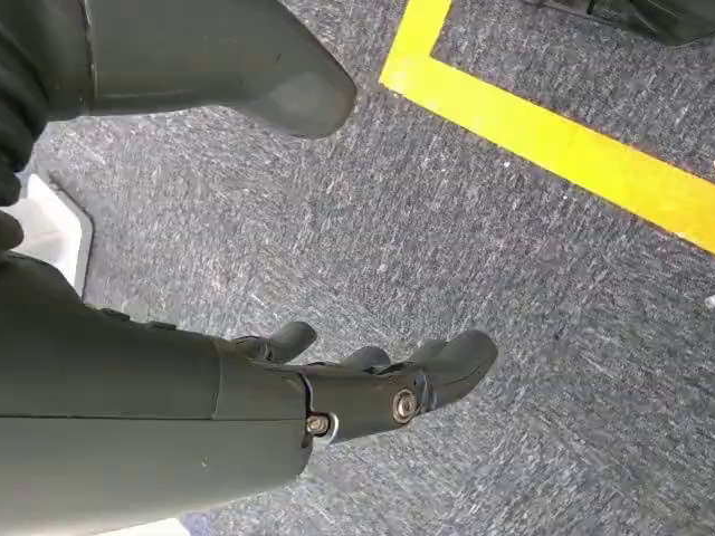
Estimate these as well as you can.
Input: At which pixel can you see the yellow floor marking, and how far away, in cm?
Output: (581,156), 75.0 cm
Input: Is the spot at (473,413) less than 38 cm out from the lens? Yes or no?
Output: No
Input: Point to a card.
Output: I don't see the card anywhere in the frame.
